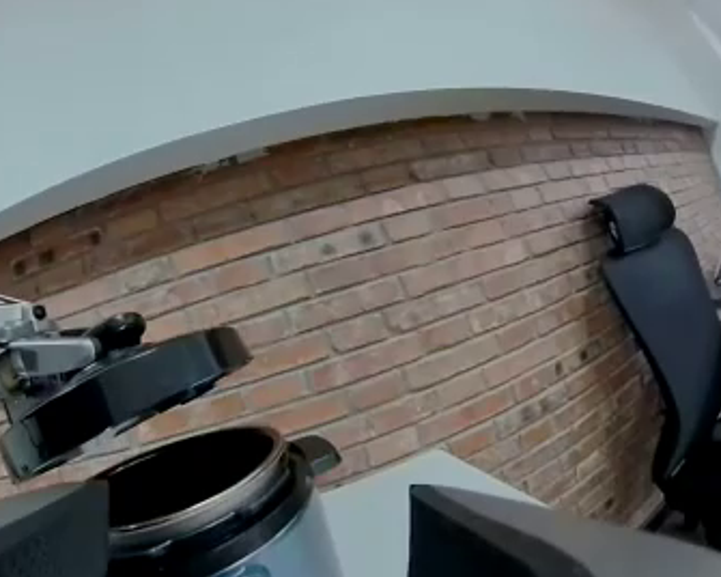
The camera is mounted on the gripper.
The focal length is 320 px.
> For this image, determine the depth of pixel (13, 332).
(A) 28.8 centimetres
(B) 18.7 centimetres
(B)
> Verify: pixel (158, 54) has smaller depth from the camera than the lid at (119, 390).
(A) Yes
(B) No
(B)
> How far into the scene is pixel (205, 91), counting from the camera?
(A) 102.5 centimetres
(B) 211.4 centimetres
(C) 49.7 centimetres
(C)
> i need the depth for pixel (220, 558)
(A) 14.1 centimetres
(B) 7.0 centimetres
(A)
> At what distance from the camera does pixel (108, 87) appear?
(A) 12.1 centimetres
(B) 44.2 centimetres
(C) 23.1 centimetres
(B)
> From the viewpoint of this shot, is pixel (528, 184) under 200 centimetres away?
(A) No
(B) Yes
(B)
